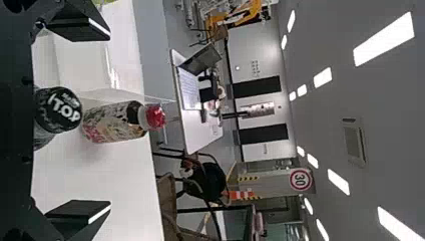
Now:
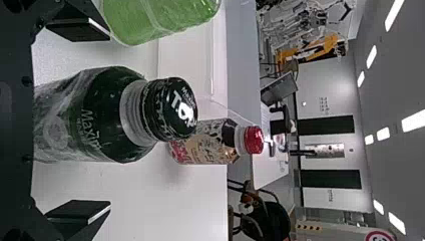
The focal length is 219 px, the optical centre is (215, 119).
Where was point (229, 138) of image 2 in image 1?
[133, 117]
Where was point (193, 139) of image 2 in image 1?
[103, 121]
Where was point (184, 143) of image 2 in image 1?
[96, 125]
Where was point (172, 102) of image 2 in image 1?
[54, 107]
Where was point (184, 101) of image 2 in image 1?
[66, 104]
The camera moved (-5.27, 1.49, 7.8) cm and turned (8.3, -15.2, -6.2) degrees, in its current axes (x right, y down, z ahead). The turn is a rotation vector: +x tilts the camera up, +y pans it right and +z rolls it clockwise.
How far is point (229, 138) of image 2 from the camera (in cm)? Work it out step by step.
Match in image 1: (133, 117)
Lens distortion: small
With the camera's turn undone = (133, 117) rotated by (-8.3, 15.2, 6.2) degrees = (193, 143)
Parallax in x = 193 − 229 = -36 px
Pixels from centre = 193 − 215 = -22 px
Depth = (focal length × move right − pixels from centre × move ahead) ÷ parallax = (219 × (-5.27) − (-22) × 7.8) ÷ (-36) = (-1154.13 − (-171.6)) ÷ (-36) = -982.53 ÷ (-36) = 27.3 cm
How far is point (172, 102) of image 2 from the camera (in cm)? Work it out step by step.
Match in image 1: (54, 107)
Lens distortion: small
With the camera's turn undone = (54, 107) rotated by (-8.3, 15.2, 6.2) degrees = (131, 126)
Parallax in x = 131 − 172 = -41 px
Pixels from centre = 131 − 215 = -84 px
Depth = (focal length × move right − pixels from centre × move ahead) ÷ parallax = (219 × (-5.27) − (-84) × 7.8) ÷ (-41) = (-1154.13 − (-655.2)) ÷ (-41) = -498.93 ÷ (-41) = 12.2 cm
